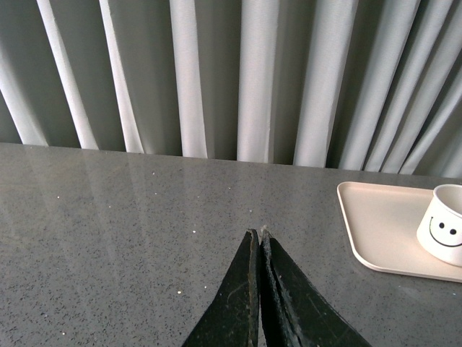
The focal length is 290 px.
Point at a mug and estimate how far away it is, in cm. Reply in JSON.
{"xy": [440, 228], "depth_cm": 40.5}
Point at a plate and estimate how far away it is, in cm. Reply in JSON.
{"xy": [382, 215], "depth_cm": 50.7}
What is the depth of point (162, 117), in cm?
66.7
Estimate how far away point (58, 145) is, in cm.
73.6
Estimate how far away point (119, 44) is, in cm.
53.0
